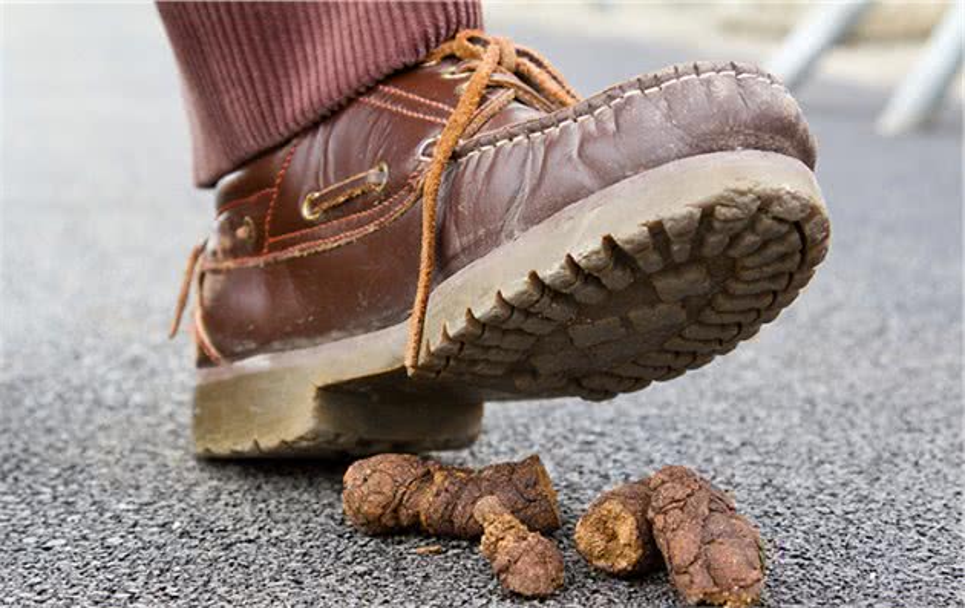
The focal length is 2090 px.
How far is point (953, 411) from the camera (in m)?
1.087
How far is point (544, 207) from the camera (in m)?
0.819
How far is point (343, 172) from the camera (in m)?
0.905
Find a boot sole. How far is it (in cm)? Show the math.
Pixel: (549, 316)
Opposite edges: (199, 449), (824, 210)
Apparent size = √((824 - 199)² + (449 - 210)²) = 669 px
True size ≈ 26.2 cm
Depth = focal length × true size / apparent size = 2090 × 26.2 / 669 = 81.9 cm
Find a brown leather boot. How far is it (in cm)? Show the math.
Pixel: (498, 248)
Opposite edges: (195, 331), (811, 156)
Apparent size = √((811 - 195)² + (331 - 156)²) = 640 px
True size ≈ 26.1 cm
Depth = focal length × true size / apparent size = 2090 × 26.1 / 640 = 85.2 cm
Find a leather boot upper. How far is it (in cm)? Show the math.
Pixel: (493, 189)
Opposite edges: (199, 276), (769, 78)
Apparent size = √((769 - 199)² + (276 - 78)²) = 603 px
True size ≈ 25.6 cm
Depth = focal length × true size / apparent size = 2090 × 25.6 / 603 = 88.7 cm
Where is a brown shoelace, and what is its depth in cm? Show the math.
Pixel: (458, 124)
Opposite edges: (406, 366), (510, 42)
Apparent size = √((510 - 406)² + (366 - 42)²) = 340 px
True size ≈ 14.8 cm
Depth = focal length × true size / apparent size = 2090 × 14.8 / 340 = 91.0 cm
